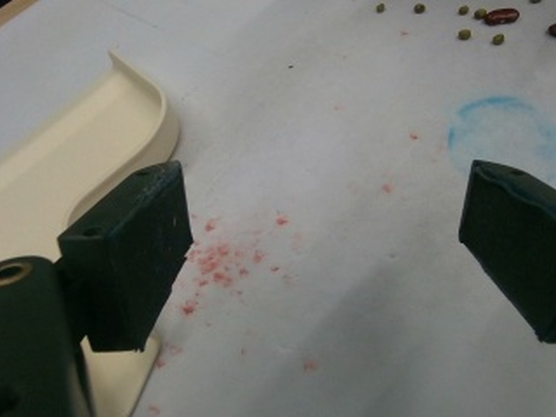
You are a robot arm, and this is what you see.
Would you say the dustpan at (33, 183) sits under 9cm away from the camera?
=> No.
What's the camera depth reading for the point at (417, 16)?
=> Around 20.0cm.
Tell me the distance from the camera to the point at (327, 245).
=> Around 14.8cm.
